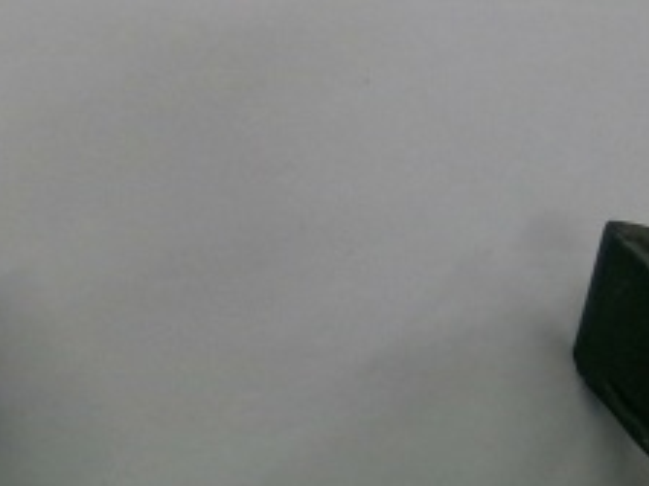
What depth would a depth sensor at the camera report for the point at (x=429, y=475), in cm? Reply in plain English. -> It's roughly 9.2 cm from the lens.
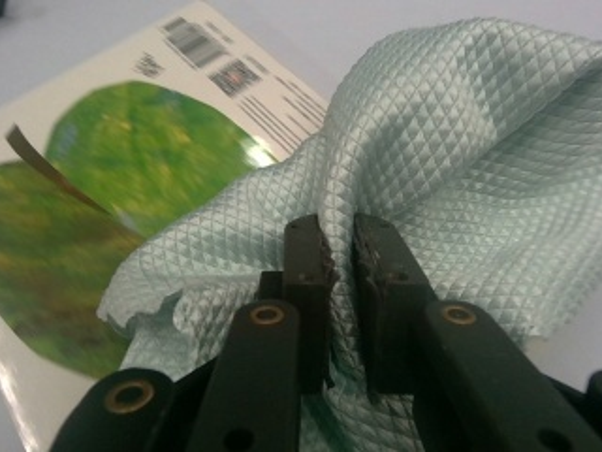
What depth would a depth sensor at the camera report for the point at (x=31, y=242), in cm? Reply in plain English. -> It's roughly 12.3 cm from the lens.
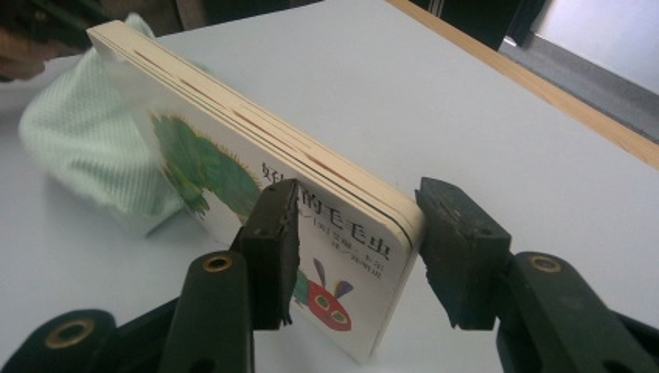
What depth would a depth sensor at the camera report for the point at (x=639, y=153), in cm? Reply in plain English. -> It's roughly 31.6 cm from the lens.
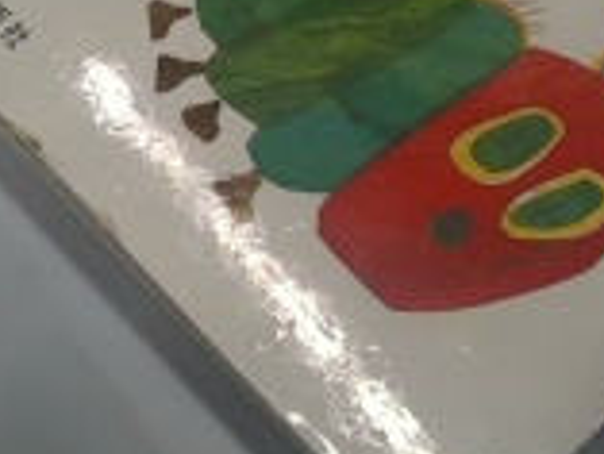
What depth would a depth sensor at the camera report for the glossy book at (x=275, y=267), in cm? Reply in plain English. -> It's roughly 9.3 cm from the lens.
